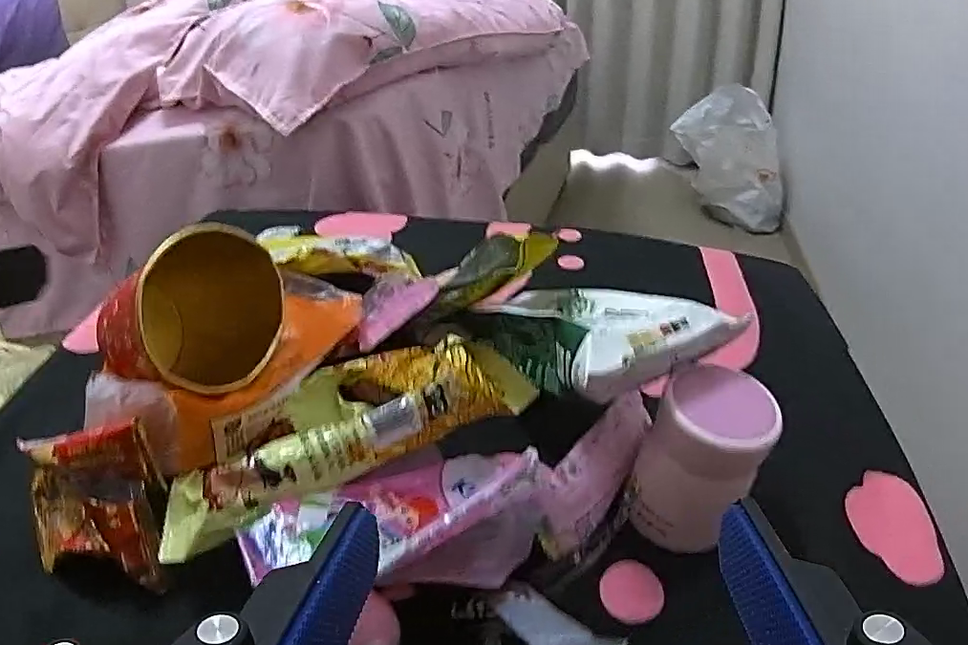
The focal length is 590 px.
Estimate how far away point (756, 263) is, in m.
0.468
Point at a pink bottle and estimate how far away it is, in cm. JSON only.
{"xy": [704, 465], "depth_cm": 21.3}
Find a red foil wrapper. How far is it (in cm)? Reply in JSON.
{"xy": [93, 504], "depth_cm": 18.1}
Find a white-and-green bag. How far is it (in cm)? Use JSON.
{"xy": [623, 341], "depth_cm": 21.6}
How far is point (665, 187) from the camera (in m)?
1.979
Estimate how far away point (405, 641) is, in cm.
19.2
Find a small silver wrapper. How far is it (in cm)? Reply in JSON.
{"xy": [561, 637], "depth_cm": 16.2}
